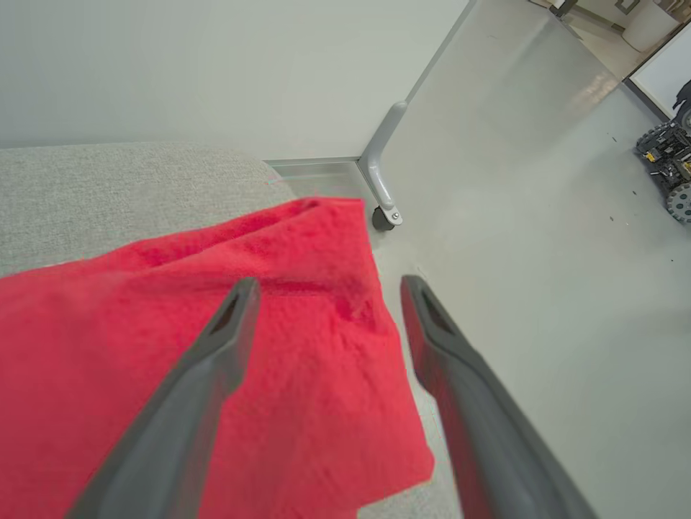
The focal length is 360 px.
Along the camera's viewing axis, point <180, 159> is 308 mm out.
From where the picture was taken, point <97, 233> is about 227 mm away.
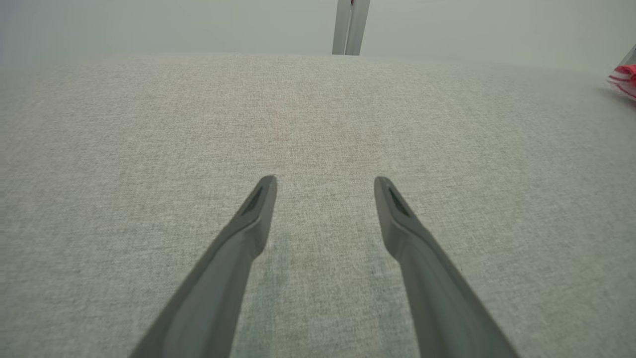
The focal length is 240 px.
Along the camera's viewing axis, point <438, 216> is 144 mm out.
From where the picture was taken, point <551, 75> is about 368 mm away.
